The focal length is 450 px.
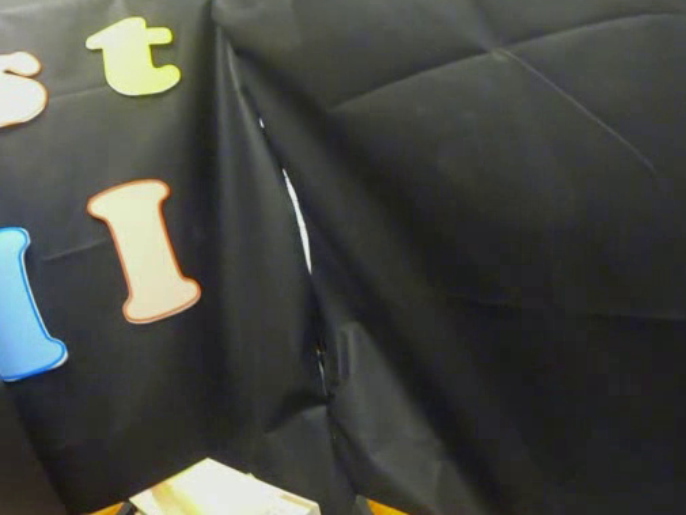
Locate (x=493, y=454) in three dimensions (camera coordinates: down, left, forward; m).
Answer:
(0.341, -0.264, 0.610)

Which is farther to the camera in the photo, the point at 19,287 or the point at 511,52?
the point at 19,287

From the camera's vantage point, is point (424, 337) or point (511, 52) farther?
point (424, 337)

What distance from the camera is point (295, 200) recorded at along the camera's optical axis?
0.898 m

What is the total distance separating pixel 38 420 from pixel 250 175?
0.691 metres

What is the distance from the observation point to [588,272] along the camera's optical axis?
44.3 centimetres

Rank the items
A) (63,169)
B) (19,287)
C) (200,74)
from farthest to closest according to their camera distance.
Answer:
(200,74) → (63,169) → (19,287)

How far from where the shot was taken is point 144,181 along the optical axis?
77.7 centimetres

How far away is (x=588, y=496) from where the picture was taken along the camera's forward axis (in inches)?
18.40

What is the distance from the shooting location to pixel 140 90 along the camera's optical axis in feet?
2.630

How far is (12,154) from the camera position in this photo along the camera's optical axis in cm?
60.3

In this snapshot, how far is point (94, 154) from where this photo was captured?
72.0 cm

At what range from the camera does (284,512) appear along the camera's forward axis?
1.435 ft

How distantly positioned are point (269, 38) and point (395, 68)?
0.348 metres

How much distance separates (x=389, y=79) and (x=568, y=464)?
663 millimetres

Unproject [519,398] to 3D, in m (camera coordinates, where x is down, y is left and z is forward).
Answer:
(0.212, -0.265, 0.559)

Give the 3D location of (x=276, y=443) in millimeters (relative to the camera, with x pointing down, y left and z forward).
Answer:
(452, 131, 844)

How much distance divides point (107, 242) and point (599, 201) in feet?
2.517

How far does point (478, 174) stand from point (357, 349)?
0.479 m

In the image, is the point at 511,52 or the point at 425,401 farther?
the point at 425,401

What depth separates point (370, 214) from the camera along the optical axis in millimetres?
720

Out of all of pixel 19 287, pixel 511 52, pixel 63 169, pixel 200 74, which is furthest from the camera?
pixel 200 74

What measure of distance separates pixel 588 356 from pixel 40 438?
85.3 centimetres
